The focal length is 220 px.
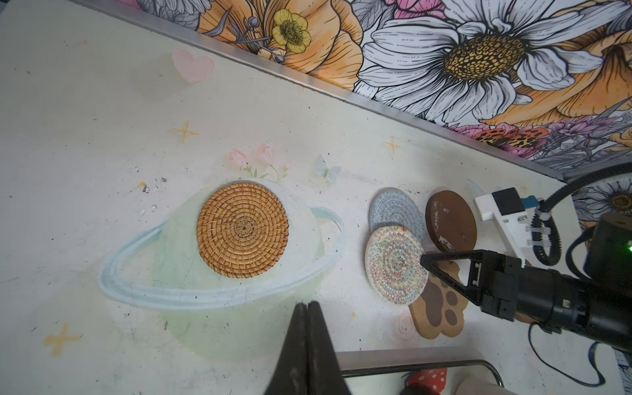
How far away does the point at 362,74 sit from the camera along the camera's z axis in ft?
1.262

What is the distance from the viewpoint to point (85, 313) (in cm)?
20.5

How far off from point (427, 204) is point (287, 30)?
0.348m

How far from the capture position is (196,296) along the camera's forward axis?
23.8cm

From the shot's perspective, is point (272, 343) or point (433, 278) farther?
point (433, 278)

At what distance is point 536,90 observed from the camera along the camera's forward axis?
38.2cm

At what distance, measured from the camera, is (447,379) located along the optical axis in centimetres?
31.4

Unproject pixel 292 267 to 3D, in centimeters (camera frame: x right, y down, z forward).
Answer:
(-2.0, 9.1, 28.1)

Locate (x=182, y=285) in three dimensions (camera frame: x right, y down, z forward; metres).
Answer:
(-0.134, 0.094, 0.236)

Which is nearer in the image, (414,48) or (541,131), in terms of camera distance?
(414,48)

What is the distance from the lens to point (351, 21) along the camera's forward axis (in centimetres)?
30.5

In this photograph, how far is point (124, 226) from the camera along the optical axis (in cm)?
23.2

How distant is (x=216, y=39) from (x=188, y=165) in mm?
211

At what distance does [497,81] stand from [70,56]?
60.2cm

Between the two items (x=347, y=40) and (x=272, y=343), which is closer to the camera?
(x=272, y=343)

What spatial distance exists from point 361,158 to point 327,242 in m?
0.145

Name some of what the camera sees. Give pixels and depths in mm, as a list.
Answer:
- brown disc (451, 221): 388 mm
- paw-shaped coaster (441, 308): 339 mm
- rattan coaster (243, 229): 269 mm

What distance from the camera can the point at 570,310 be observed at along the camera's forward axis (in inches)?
9.15
